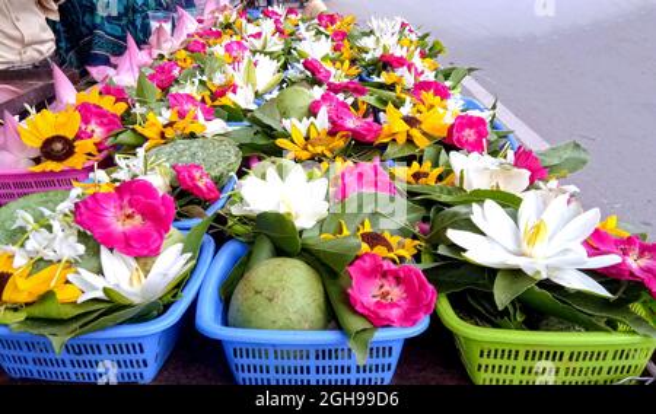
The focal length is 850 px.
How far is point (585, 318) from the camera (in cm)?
73.4
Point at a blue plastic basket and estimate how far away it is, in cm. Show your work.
Position in the image: (292, 346)
Endpoints: (196, 314), (391, 375)
Apparent size = √((391 − 196)² + (375 − 314)²) = 204 px
Physical size ≈ 17.7 cm
Depth = focal length × physical size ÷ apparent size = 850 × 17.7 ÷ 204 = 73.8 cm
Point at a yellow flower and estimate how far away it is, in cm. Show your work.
Position in the image: (57, 140)
Endpoints: (25, 121), (94, 159)
Apparent size = √((94 − 25)² + (159 − 121)²) = 79 px
Physical size ≈ 9.2 cm
Depth = focal length × physical size ÷ apparent size = 850 × 9.2 ÷ 79 = 99.0 cm
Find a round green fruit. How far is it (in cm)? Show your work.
Position in the image: (280, 298)
Endpoints: (231, 301), (325, 296)
Apparent size = √((325 − 231)² + (301 − 296)²) = 94 px
Physical size ≈ 8.4 cm
Depth = focal length × physical size ÷ apparent size = 850 × 8.4 ÷ 94 = 76.0 cm
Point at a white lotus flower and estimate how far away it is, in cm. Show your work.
Position in the image: (537, 241)
Endpoints: (449, 229), (620, 258)
Apparent size = √((620 − 449)² + (258 − 229)²) = 173 px
Physical size ≈ 15.7 cm
Depth = focal length × physical size ÷ apparent size = 850 × 15.7 ÷ 173 = 77.1 cm
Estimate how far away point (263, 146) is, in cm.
106.3
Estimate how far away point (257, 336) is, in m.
0.713
